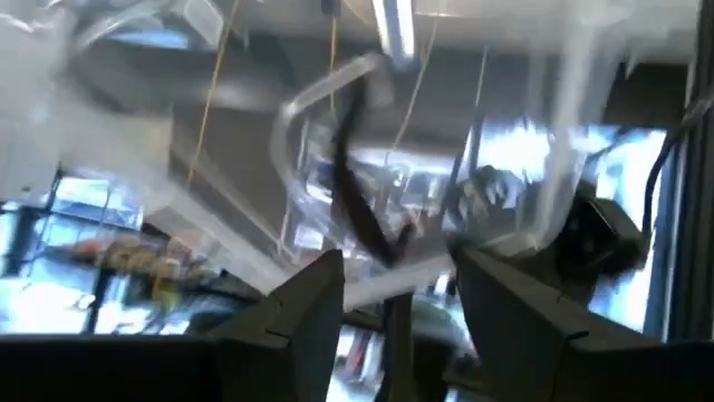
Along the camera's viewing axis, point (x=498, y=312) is 78 mm out.
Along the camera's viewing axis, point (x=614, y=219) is 273 mm out.
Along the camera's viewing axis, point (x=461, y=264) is 98 mm out.
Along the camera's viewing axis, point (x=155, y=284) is 2031 mm out.
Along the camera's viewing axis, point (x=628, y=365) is 43 mm out.
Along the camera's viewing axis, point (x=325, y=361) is 80 mm out.
